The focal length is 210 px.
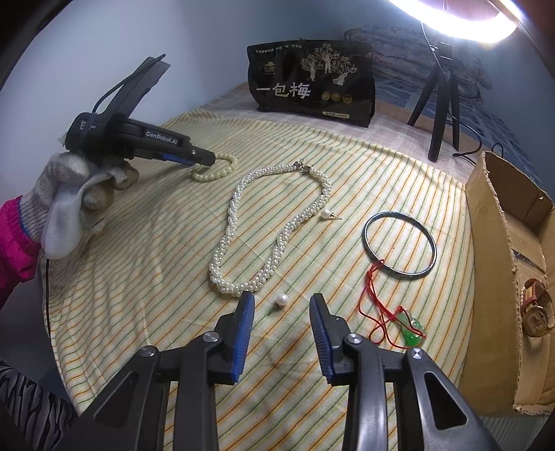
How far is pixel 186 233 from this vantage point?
0.635ft

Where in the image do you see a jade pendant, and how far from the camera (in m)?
(411,330), 0.115 m

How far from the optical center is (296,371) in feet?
0.380

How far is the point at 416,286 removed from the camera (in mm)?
136

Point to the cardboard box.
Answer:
(493, 264)

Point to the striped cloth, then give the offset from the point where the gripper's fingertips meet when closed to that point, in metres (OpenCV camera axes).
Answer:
(146,278), offset (-0.125, -0.002, 0.041)

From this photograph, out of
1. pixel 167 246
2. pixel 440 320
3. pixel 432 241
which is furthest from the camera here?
pixel 167 246

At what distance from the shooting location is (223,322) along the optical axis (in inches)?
3.61

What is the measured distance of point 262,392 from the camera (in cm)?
10.9

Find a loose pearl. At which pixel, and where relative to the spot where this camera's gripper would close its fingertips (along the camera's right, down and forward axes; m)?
[282, 298], offset (0.001, 0.003, 0.014)

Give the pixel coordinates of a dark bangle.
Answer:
(399, 245)

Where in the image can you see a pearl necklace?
[271, 229]

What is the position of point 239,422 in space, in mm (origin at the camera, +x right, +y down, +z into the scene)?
(-25, 114, 97)

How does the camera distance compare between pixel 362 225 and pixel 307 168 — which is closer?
pixel 362 225

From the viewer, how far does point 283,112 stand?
0.354 metres

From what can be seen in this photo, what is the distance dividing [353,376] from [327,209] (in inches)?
5.96

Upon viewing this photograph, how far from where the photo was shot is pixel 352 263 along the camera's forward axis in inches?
6.11

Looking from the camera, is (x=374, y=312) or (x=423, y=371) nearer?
(x=423, y=371)

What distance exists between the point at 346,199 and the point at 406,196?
68mm

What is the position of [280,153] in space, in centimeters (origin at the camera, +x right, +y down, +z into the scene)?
(0.2, -11.3, 25.7)

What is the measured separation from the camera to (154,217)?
0.216m

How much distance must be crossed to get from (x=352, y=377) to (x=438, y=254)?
146 millimetres

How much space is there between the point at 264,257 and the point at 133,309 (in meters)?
0.129
